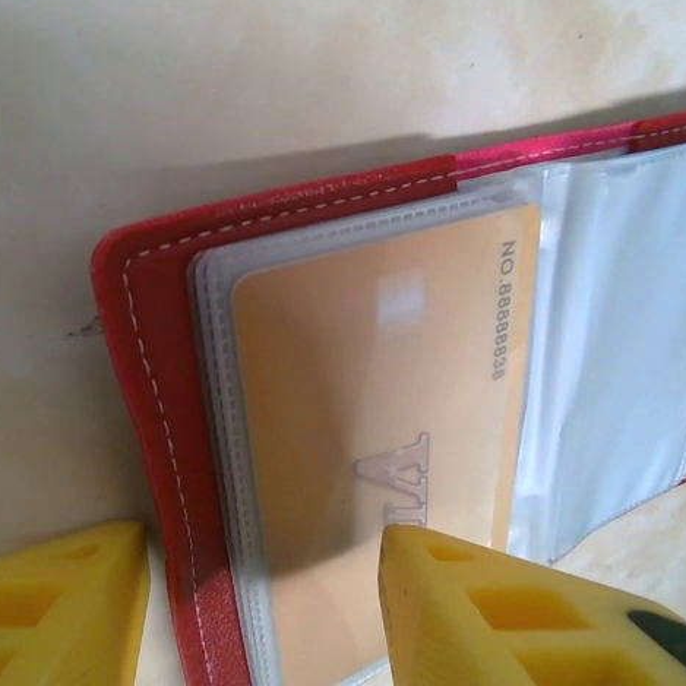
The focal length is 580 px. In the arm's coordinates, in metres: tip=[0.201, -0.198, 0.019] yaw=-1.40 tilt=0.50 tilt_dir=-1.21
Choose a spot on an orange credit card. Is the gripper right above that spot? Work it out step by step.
Orange credit card: pixel (388, 408)
Going straight down, the gripper lands at: (265, 549)
Gap right in the image ≈ 0.020 m
Gap up in the image ≈ 0.023 m
Image right, in the arm's axes = (cos(yaw), sin(yaw)) = (cos(-1.40), sin(-1.40)) = (0.170, -0.985)
Image up, in the arm's axes = (-sin(yaw), cos(yaw)) = (0.985, 0.170)
Move = gap right × image right + gap up × image up = 0.020 × (0.170, -0.985) + 0.023 × (0.985, 0.170) = (0.026, -0.016) m
New position = tip + move = (0.201, -0.198) + (0.026, -0.016) = (0.227, -0.214) m
Length of the move = √(0.026² + (-0.016)²) = 0.031 m
Lined up (within 0.02 m)? 0.031 ≥ 0.02, so no
